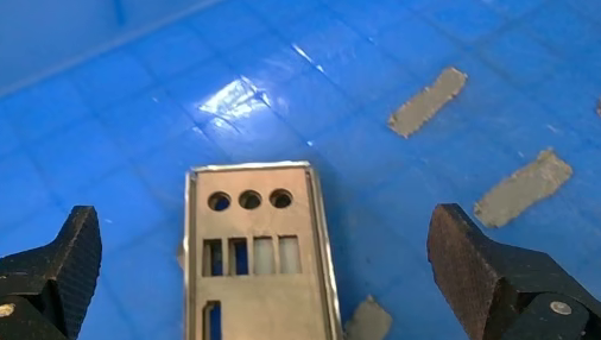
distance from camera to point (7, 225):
19.8 centimeters
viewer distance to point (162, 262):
19.5 centimeters
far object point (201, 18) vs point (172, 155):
point (201, 18)
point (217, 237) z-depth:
19.4 centimeters
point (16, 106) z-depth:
23.3 centimeters
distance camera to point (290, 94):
24.9 centimeters
